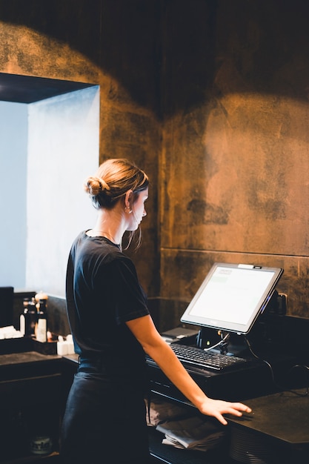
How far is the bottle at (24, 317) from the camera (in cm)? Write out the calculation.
Edges: (24, 298), (22, 336)
True span: about 21.8 cm
Span in the image = sqrt((24 - 22)^2 + (336 - 298)^2) = 38 px
Focal length: about 620 px
Distance from the camera = focal length * true span / span in the image = 620 * 21.8 / 38 = 355.7 cm
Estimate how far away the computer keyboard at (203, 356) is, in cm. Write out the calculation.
Edges: (170, 345), (246, 362)
True span: about 31.6 cm
Span in the image = sqrt((246 - 170)^2 + (362 - 345)^2) = 78 px
Distance from the camera = focal length * true span / span in the image = 620 * 31.6 / 78 = 251.2 cm
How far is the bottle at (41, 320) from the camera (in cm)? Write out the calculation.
Edges: (41, 298), (41, 342)
True span: about 24.4 cm
Span in the image = 342 - 298 = 44 px
Distance from the camera = focal length * true span / span in the image = 620 * 24.4 / 44 = 343.8 cm
